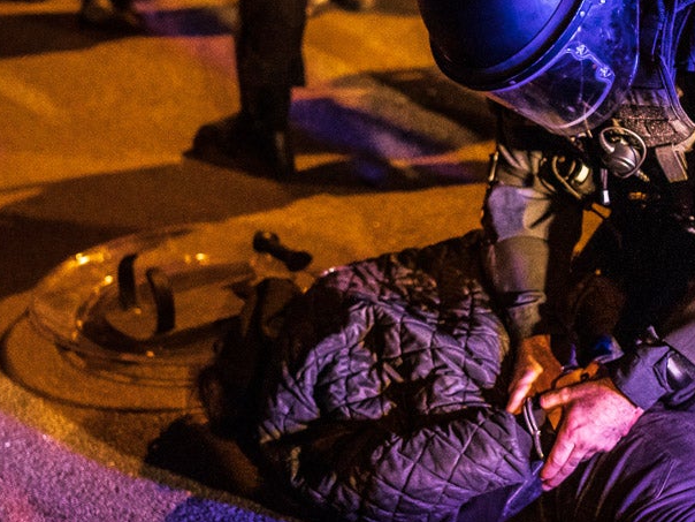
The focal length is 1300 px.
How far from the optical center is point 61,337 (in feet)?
11.8

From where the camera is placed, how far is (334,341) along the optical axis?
9.20 feet

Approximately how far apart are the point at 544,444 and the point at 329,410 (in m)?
0.52

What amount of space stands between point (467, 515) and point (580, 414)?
0.36m

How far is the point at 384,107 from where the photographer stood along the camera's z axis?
534 cm

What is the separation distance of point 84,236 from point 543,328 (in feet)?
6.26

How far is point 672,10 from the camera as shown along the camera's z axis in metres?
2.27

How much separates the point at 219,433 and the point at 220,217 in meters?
1.32

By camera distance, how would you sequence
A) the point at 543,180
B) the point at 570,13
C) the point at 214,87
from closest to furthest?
1. the point at 570,13
2. the point at 543,180
3. the point at 214,87

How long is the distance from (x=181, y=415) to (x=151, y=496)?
335 mm

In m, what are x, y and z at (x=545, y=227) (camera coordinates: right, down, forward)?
(0.43, -0.07, 2.80)

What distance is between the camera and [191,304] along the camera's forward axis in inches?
144

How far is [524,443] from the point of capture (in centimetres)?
244

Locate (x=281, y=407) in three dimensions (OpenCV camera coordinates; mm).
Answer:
(-136, 311, 2785)

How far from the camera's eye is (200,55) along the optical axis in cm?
602

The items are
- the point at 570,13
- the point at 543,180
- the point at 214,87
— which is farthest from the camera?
the point at 214,87

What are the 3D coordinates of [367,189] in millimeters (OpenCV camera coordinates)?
(77, -246, 4538)

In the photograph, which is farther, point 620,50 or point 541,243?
point 541,243

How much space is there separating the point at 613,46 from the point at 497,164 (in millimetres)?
564

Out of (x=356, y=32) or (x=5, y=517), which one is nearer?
(x=5, y=517)

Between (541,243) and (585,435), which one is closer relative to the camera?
(585,435)

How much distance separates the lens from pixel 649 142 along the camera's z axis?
8.11ft

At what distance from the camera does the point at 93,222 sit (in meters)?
4.34
